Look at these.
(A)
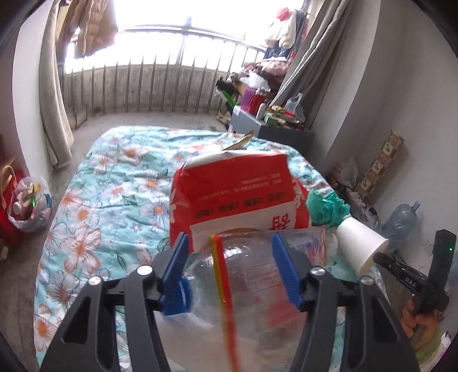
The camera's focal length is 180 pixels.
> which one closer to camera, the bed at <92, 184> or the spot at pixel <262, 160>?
the spot at pixel <262, 160>
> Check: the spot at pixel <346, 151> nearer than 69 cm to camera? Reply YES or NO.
NO
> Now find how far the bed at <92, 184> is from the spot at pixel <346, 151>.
about 173 cm
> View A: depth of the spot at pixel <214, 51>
about 170 cm
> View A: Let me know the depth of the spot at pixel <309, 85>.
about 120 cm
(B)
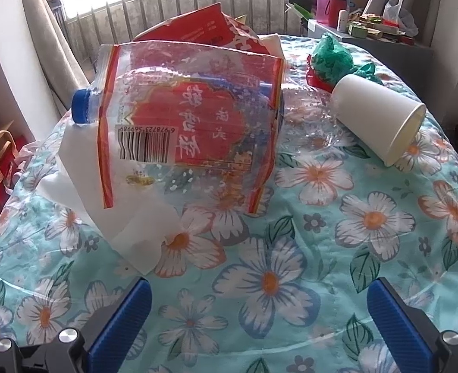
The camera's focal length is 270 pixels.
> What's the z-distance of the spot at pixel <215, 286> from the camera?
about 18 cm
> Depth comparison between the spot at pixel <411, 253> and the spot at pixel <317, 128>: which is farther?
the spot at pixel <317, 128>
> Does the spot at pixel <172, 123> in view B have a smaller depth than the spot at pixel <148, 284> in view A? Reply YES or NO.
NO
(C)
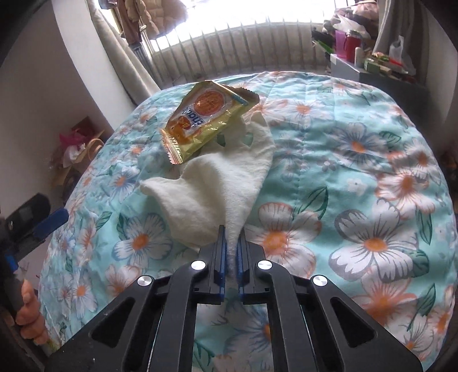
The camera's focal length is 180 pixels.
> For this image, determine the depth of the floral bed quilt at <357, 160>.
about 13 cm
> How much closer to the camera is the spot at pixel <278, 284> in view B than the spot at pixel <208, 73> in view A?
169 cm
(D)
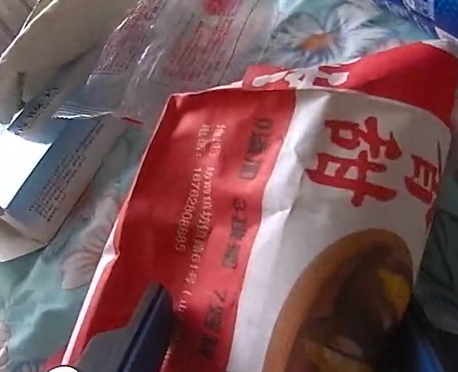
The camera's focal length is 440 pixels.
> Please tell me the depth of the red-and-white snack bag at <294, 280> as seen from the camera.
about 9 cm
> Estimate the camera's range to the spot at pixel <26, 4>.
about 194 cm
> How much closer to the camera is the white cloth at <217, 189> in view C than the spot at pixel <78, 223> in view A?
6 cm
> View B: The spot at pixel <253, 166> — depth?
about 20 cm
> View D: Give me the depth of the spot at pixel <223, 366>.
about 10 cm
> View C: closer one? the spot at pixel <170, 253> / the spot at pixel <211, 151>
the spot at pixel <170, 253>
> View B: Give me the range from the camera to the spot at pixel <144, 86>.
about 18 cm
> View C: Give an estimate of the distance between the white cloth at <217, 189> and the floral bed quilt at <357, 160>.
about 12 cm
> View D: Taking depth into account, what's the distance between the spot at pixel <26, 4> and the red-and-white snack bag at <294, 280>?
about 232 cm
